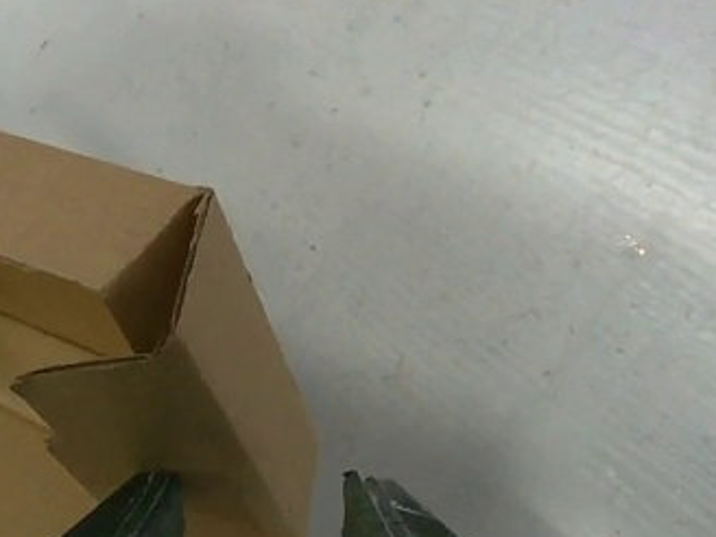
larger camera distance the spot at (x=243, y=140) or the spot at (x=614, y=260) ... The spot at (x=243, y=140)
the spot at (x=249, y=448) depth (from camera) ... 138 millimetres
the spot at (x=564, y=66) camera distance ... 261 millimetres
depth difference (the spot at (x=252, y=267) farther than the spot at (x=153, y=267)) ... 183 millimetres
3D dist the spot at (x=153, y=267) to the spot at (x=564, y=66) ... 174 millimetres
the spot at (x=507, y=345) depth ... 252 millimetres
